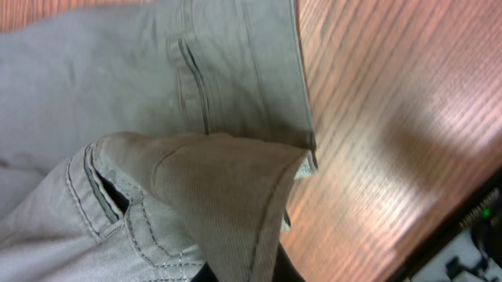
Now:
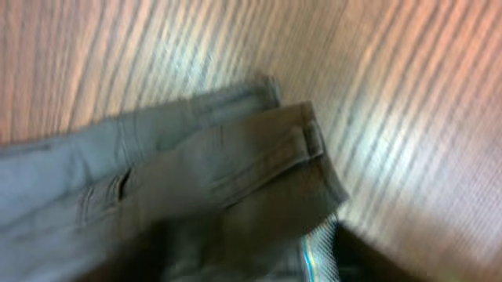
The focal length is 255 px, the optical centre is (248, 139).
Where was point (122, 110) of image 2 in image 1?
out of view
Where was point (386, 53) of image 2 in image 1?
out of view
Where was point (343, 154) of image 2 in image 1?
[347, 11]
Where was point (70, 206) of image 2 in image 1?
[143, 32]
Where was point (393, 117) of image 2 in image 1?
out of view
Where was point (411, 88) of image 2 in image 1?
out of view
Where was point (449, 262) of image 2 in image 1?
[427, 125]
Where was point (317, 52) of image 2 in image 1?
out of view
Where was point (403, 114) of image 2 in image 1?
out of view
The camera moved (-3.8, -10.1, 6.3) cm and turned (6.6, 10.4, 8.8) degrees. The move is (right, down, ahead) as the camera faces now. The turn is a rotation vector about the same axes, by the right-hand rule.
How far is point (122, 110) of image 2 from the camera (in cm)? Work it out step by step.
Match in image 1: out of view, so can't triangulate
Estimated depth ≈ 16.2 cm
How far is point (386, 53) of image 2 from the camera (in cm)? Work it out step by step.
Match in image 1: out of view, so can't triangulate
Estimated depth ≈ 15.9 cm
